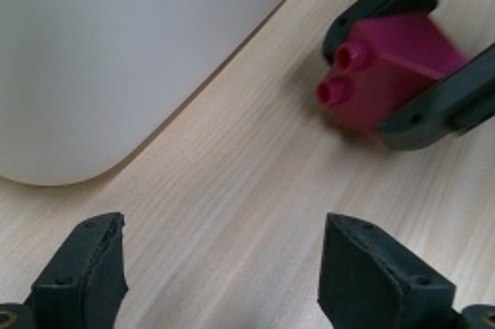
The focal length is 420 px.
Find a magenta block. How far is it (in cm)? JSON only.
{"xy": [396, 56], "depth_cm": 13.1}
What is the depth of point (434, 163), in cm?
16.5
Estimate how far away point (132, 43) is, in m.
0.10
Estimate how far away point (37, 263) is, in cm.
12.5
